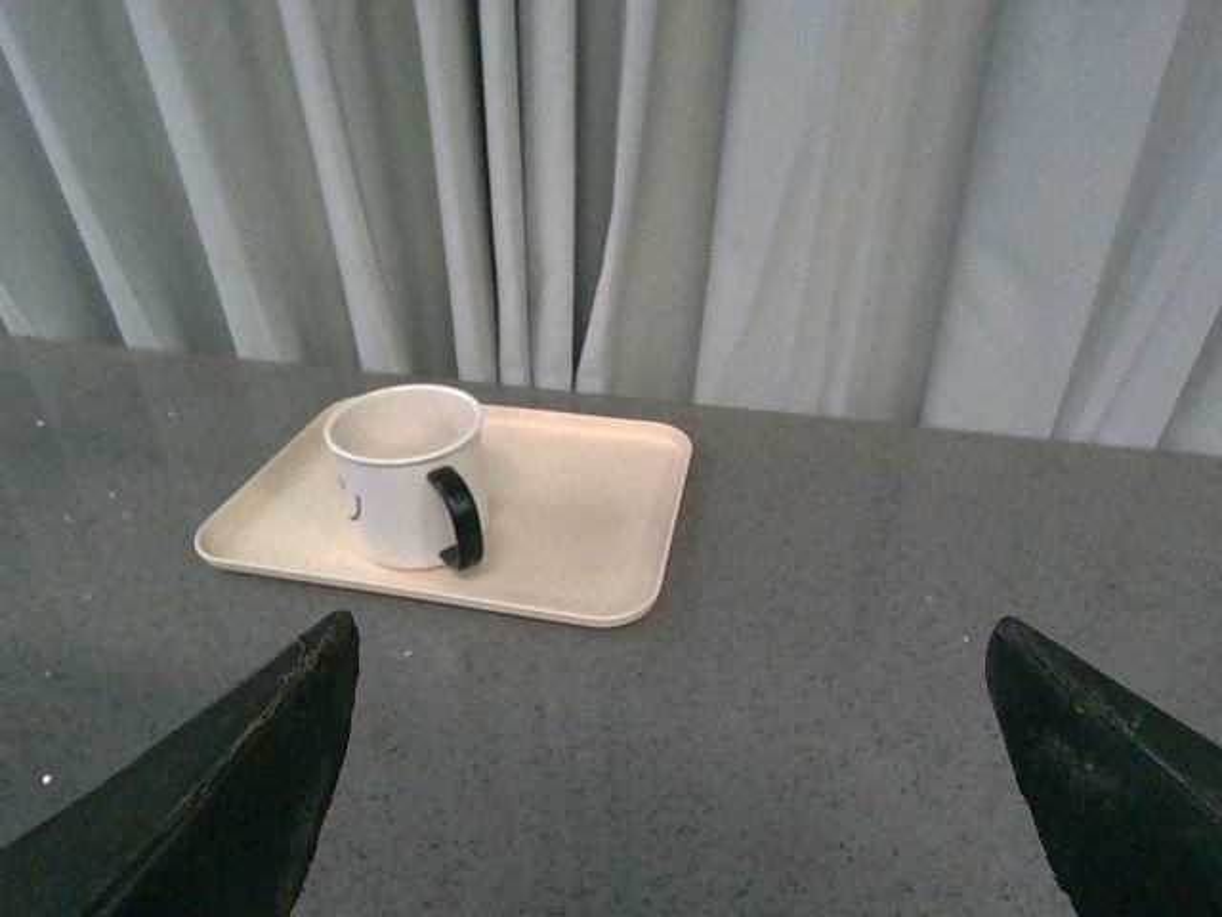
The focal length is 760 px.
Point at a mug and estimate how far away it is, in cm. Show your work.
Position in the image: (405, 440)
Endpoints: (400, 387), (412, 568)
Size in the image = √((412 − 400)² + (568 − 387)²) = 181 px
Real size ≈ 11.8 cm
Distance from the camera = focal length × real size ÷ size in the image = 760 × 11.8 ÷ 181 = 49.5 cm
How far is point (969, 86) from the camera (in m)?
0.516
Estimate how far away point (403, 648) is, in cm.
42.9
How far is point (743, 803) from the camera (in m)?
0.346
